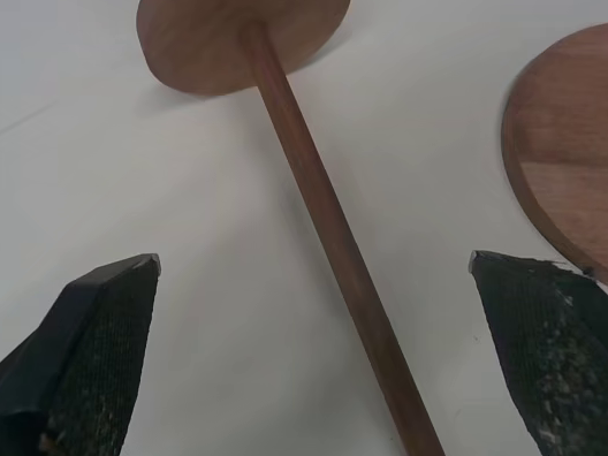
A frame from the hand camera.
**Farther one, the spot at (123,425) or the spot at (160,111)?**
the spot at (160,111)

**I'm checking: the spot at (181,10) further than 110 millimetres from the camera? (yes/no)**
yes

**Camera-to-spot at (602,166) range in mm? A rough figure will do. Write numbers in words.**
two hundred eighteen millimetres

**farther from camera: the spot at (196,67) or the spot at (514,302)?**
the spot at (196,67)

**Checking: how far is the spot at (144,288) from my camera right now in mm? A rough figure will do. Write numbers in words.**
ninety-one millimetres

